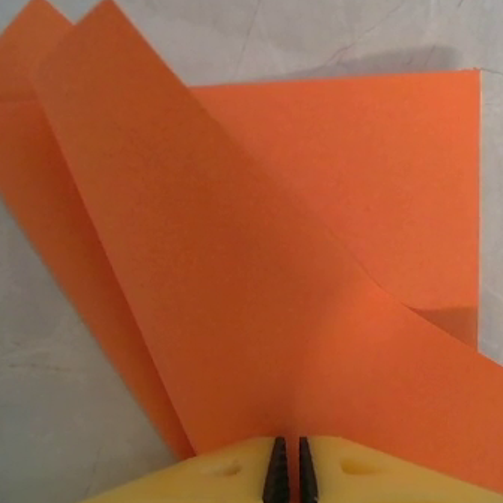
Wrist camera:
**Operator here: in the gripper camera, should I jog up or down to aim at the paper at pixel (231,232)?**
up

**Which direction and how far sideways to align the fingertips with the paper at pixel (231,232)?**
left: 0.8 cm

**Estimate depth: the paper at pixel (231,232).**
about 7.6 cm

